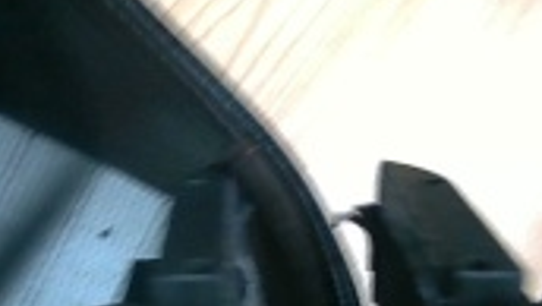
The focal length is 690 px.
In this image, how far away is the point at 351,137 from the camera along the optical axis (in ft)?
0.628

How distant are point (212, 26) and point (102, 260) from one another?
67 millimetres

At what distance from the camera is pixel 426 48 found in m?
0.203

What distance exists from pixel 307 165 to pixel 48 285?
0.241 feet

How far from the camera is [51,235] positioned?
0.163 m

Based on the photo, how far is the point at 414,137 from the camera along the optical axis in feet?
0.647

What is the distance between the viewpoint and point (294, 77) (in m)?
0.189

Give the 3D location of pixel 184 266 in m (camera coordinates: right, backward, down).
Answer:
(-0.011, -0.082, 0.014)

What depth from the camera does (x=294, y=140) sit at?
18.6 centimetres

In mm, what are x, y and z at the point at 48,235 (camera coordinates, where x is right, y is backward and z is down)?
(-54, -163, 20)

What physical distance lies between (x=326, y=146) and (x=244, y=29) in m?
0.038

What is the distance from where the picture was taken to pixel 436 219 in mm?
93

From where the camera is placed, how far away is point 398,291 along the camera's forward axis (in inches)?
3.54

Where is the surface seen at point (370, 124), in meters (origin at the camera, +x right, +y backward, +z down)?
(0.027, -0.194, -0.007)

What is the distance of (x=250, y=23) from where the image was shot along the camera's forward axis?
188mm
